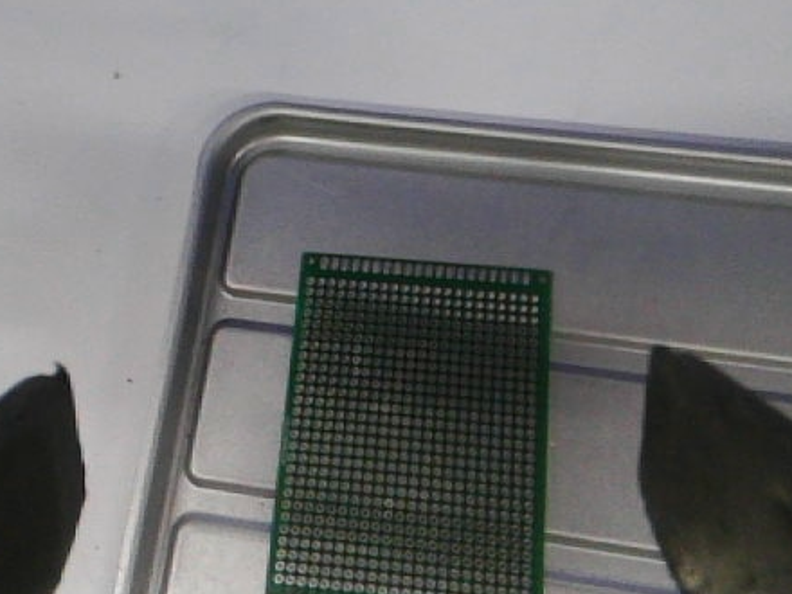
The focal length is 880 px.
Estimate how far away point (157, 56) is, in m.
0.241
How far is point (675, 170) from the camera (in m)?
0.216
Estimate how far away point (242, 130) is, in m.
0.224
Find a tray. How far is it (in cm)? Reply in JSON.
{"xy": [767, 258], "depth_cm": 21.0}
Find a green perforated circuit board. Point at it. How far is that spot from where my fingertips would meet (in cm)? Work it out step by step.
Where the fingertips would meet: at (366, 431), depth ≈ 11.7 cm
Green perforated circuit board: at (411, 470), depth ≈ 20.1 cm
Ahead = object depth - fingertip depth = 20.1 - 11.7 = 8.4 cm
Right of the fingertips ≈ 1.2 cm
Down from the fingertips ≈ 3.2 cm
Distance = sqrt(ahead^2 + right^2 + down^2) = sqrt(8.4^2 + 1.2^2 + 3.2^2) = 9.1 cm
